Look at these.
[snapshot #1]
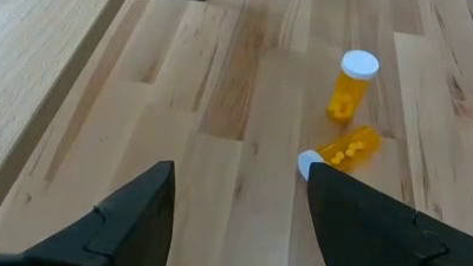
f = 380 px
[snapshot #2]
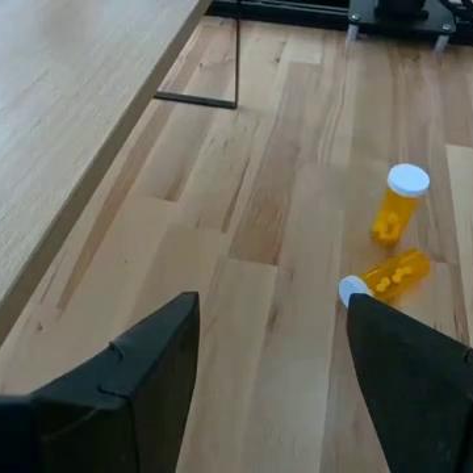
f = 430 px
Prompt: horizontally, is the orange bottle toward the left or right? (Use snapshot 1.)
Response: right

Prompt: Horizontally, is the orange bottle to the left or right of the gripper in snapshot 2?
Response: right

